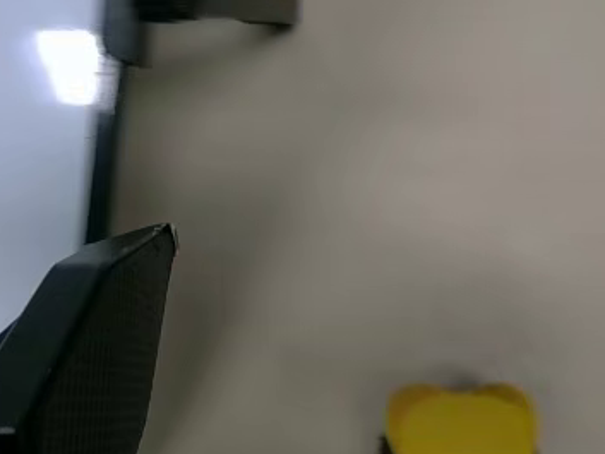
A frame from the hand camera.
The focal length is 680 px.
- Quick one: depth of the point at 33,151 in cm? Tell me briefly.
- Roughly 15.9 cm from the viewpoint.
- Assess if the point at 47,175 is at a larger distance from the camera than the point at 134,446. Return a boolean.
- true
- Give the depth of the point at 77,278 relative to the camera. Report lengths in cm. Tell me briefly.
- Close to 7.6 cm.
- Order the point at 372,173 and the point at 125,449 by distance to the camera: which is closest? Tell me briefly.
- It's the point at 125,449.
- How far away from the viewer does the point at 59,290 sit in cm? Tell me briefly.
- Depth: 7.4 cm.
